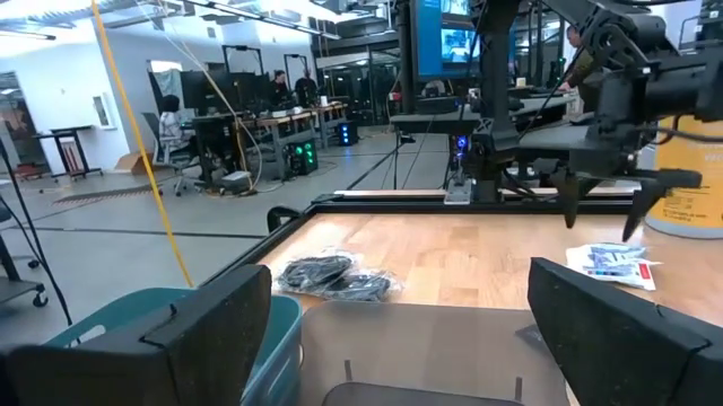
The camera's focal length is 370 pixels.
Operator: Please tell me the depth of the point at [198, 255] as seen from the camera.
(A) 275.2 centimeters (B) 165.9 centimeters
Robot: A
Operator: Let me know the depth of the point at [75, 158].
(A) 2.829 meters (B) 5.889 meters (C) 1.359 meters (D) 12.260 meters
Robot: B
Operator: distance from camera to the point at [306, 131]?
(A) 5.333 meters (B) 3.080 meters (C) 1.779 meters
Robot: A
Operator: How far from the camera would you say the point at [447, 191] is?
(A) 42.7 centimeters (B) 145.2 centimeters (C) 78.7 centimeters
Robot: C
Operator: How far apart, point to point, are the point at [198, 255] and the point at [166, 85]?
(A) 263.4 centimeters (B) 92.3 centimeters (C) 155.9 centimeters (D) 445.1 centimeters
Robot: A
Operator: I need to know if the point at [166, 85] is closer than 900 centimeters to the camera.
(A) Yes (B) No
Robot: A
